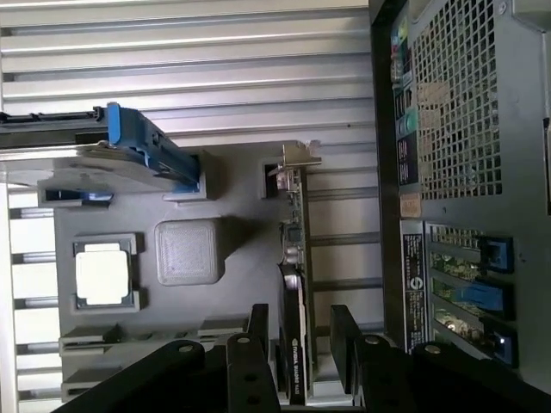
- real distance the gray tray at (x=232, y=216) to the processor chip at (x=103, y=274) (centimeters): 11
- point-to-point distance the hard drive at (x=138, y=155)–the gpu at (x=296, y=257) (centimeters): 11
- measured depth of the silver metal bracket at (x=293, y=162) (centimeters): 17
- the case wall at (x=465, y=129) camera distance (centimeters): 18
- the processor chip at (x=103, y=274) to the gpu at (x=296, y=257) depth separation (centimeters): 5
